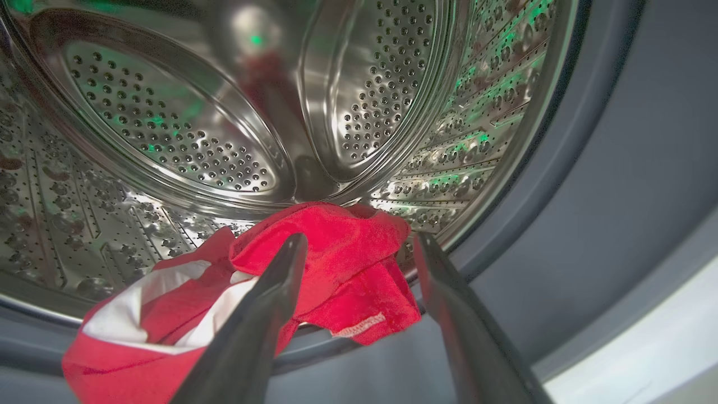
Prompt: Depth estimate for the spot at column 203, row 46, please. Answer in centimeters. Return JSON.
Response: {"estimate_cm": 31.1}

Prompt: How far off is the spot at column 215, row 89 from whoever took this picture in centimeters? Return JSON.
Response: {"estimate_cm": 33.8}

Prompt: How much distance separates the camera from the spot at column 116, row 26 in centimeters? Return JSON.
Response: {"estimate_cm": 27.8}

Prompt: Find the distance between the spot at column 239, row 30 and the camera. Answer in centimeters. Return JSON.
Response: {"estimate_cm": 30.8}

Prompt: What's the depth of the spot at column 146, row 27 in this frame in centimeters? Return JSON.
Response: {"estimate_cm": 28.6}

